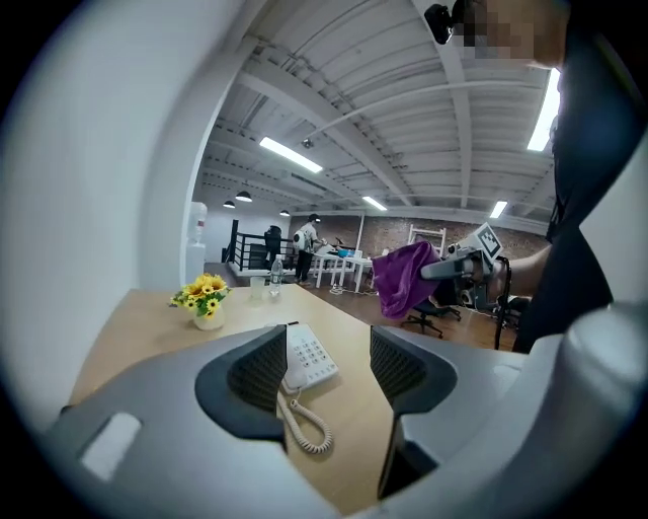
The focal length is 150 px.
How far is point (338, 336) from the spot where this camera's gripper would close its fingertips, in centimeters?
53.4

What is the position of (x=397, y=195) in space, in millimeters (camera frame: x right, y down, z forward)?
(1893, -1588, 3695)

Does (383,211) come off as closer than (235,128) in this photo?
No

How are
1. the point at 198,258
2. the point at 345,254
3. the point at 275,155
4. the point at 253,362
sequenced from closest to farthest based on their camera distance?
the point at 253,362, the point at 198,258, the point at 275,155, the point at 345,254

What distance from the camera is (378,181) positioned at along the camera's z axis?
12.434ft

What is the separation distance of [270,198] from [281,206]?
56.1 cm

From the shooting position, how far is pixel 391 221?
16.419 ft

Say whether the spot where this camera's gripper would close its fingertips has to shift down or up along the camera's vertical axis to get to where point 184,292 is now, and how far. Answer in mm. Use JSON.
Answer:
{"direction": "down", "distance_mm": 63}

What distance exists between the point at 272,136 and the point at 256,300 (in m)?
3.165

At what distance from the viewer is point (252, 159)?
3546mm

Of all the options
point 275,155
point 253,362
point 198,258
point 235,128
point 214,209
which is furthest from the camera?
point 214,209

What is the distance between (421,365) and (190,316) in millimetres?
700

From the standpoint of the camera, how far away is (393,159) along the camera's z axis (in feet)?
8.715

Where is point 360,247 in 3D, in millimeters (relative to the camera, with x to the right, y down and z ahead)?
(1315, -271, 5645)

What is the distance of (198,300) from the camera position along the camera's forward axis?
14.82 inches

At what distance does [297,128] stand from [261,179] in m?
2.882

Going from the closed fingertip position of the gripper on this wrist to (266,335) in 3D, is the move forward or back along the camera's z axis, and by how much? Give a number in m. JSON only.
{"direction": "back", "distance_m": 0.037}

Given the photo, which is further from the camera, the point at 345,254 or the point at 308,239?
the point at 345,254

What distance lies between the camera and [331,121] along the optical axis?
1.667 metres

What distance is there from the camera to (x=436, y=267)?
0.679 ft

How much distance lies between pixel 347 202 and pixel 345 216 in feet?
2.024

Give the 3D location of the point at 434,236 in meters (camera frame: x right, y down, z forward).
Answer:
(3.269, -0.551, 4.021)

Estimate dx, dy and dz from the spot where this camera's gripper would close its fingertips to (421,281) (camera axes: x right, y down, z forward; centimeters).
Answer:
(15.0, -1.0, 11.7)

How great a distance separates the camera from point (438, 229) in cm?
396.5

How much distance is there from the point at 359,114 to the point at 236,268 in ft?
13.216

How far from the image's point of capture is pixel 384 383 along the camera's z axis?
68 mm
